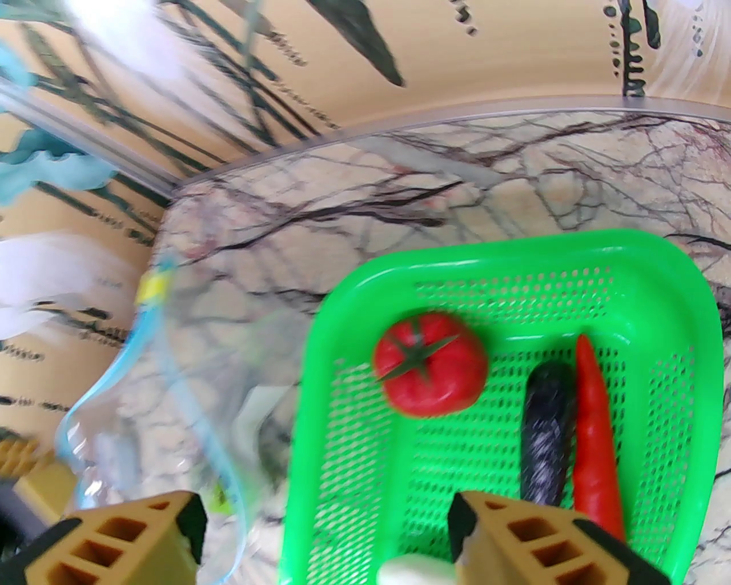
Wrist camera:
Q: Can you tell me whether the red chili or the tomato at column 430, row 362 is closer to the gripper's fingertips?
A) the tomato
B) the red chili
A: A
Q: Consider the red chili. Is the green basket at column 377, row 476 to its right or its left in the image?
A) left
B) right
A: A
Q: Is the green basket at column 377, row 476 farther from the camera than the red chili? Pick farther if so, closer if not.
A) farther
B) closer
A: A
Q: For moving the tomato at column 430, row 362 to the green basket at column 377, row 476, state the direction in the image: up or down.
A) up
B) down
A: B
